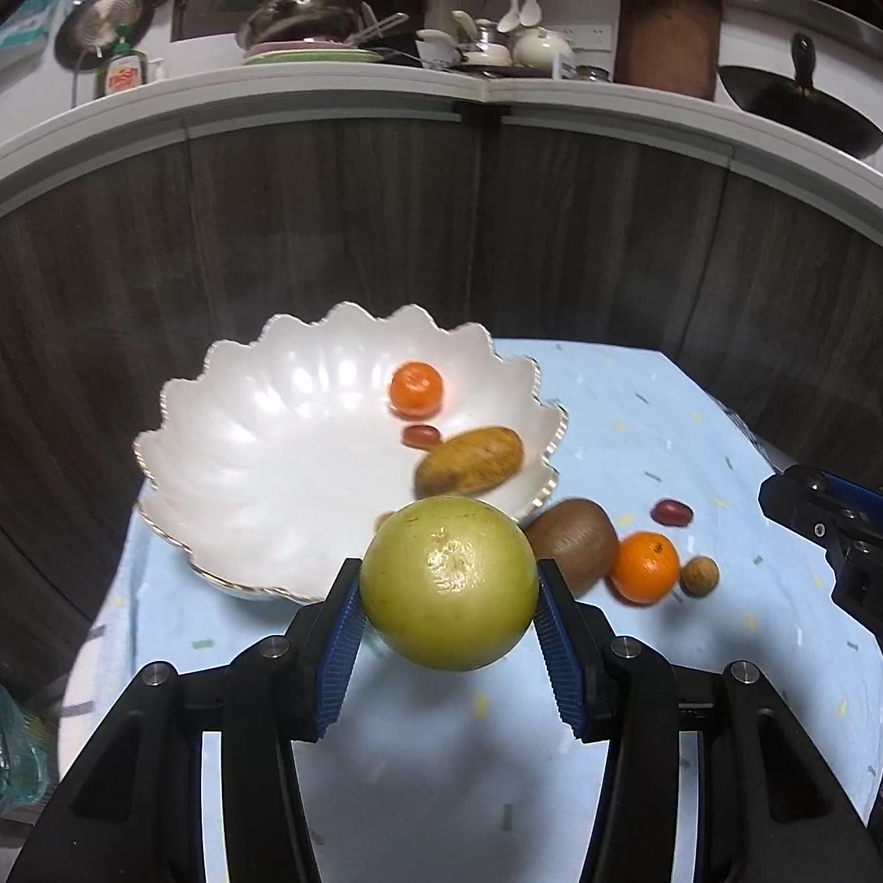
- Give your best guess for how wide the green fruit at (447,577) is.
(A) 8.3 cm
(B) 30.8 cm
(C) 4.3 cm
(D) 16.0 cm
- C
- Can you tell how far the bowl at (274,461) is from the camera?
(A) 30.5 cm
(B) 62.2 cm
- A
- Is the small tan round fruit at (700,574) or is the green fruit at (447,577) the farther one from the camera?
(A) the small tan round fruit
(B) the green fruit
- A
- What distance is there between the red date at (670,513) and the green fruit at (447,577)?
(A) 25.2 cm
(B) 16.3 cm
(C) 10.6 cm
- A
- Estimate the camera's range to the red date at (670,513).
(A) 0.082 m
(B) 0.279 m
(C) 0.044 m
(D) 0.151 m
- B
